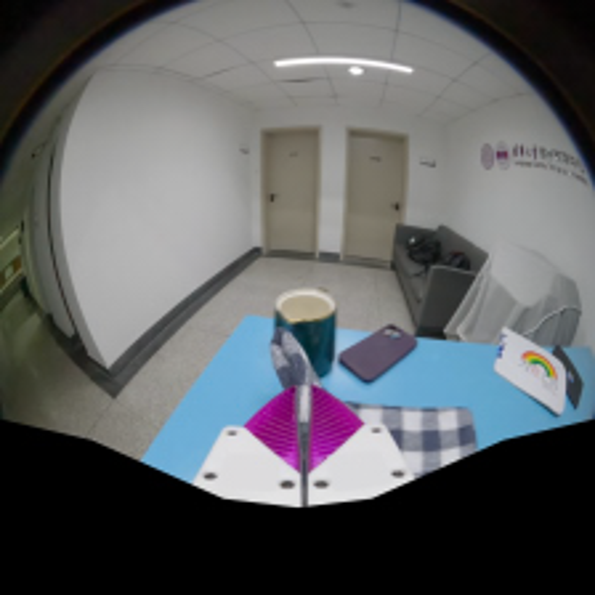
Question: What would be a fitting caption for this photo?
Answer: A robot gripper works over a table in a white-walled room with two closed doors.

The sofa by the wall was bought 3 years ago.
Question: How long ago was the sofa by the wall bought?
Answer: 3 years ago

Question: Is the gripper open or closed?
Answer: The gripper is closed, pinching part of a checkered cloth.

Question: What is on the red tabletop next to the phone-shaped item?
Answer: The tabletop is blue; a mug is there.

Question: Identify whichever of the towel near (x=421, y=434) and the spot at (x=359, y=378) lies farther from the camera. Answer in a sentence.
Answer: That would be the spot at (x=359, y=378).

